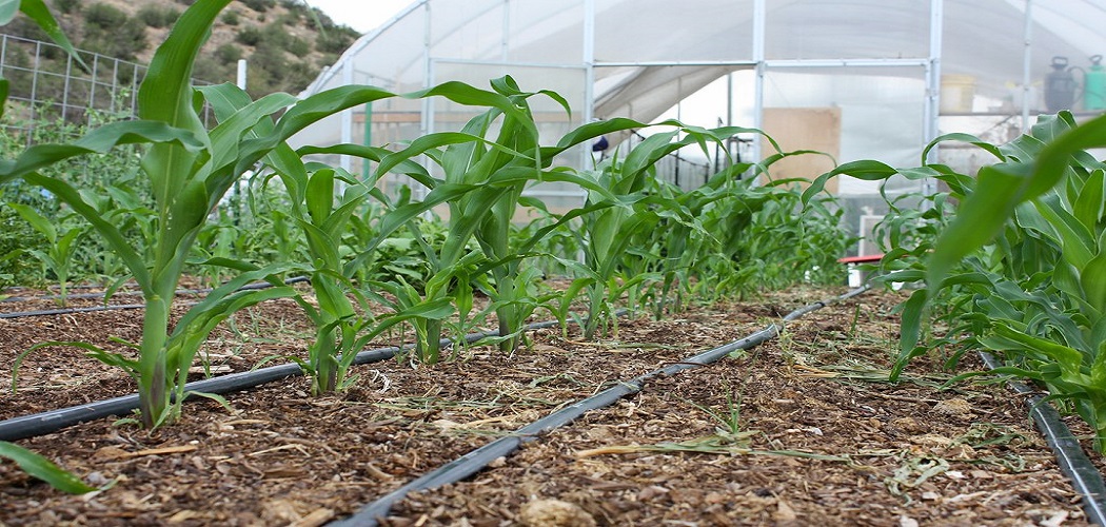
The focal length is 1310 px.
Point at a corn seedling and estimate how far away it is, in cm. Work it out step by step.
Pixel: (54, 247)
Edge pixels: (25, 205), (67, 297)
Apparent span = sqrt((67 - 25)^2 + (297 - 205)^2) = 101 px
Physical span ≈ 19.3 cm
Distance from the camera = focal length * physical span / apparent span = 1310 * 19.3 / 101 = 250.3 cm
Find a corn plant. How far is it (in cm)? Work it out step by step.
Pixel: (481, 205)
Edge pixels: (437, 359), (508, 77)
Apparent span = sqrt((508 - 437)^2 + (359 - 77)^2) = 291 px
Physical span ≈ 42.2 cm
Distance from the camera = focal length * physical span / apparent span = 1310 * 42.2 / 291 = 190.0 cm
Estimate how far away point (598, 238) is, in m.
2.229
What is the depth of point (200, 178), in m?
1.524
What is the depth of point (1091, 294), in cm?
166.0
